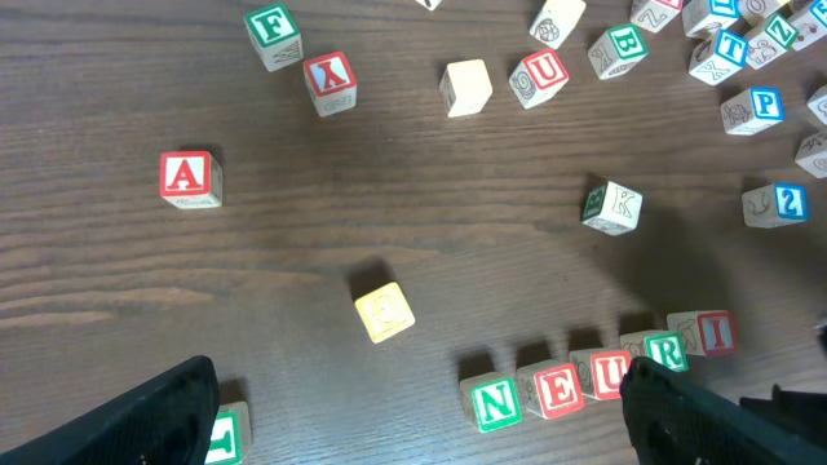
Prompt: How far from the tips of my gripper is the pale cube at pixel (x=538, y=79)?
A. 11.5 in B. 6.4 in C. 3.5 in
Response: A.

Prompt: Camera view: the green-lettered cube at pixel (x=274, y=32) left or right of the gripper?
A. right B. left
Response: B.

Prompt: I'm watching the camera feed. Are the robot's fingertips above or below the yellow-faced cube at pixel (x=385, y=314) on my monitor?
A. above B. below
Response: B.

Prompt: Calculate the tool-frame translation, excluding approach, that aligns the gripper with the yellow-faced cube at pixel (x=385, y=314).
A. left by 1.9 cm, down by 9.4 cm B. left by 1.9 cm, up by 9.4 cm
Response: A.

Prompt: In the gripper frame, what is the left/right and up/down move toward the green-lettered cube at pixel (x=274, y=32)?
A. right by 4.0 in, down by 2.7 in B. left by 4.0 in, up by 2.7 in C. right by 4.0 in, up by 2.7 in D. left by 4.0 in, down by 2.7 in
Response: B.

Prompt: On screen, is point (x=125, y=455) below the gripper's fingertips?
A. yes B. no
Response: A.

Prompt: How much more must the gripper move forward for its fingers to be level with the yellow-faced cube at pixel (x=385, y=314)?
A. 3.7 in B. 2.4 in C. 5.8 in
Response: C.

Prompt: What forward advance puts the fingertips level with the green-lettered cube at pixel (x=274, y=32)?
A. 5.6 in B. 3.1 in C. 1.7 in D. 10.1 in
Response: D.

